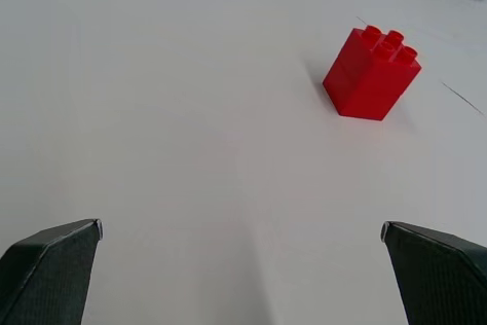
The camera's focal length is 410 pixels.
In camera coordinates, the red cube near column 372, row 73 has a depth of 21.8 centimetres.
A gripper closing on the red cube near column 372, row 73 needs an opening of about 4.3 centimetres.
